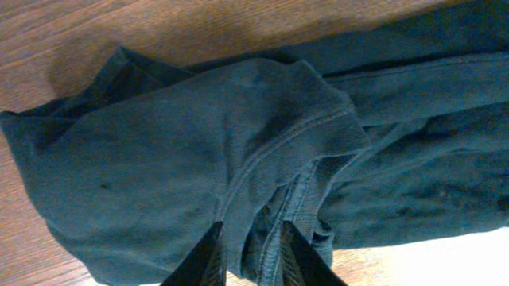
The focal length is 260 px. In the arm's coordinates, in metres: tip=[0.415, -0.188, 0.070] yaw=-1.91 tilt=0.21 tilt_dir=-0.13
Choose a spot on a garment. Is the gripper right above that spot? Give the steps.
Garment: pixel (336, 133)
Going straight down, the gripper lands at: (256, 193)
Error right in the image ≈ 0.035 m
Error up in the image ≈ 0.033 m
Image right, in the arm's axes = (cos(yaw), sin(yaw)) = (cos(-1.91), sin(-1.91)) = (-0.333, -0.943)
Image up, in the arm's axes = (-sin(yaw), cos(yaw)) = (0.943, -0.333)
Move = error right × image right + error up × image up = 0.035 × (-0.333, -0.943) + 0.033 × (0.943, -0.333) = (0.019, -0.044) m
Target = tip + move = (0.415, -0.188) + (0.019, -0.044) = (0.434, -0.232) m
Length of the move = √(0.019² + (-0.044)²) = 0.048 m
Lined up (within 0.02 m)? 0.048 ≥ 0.02, so no
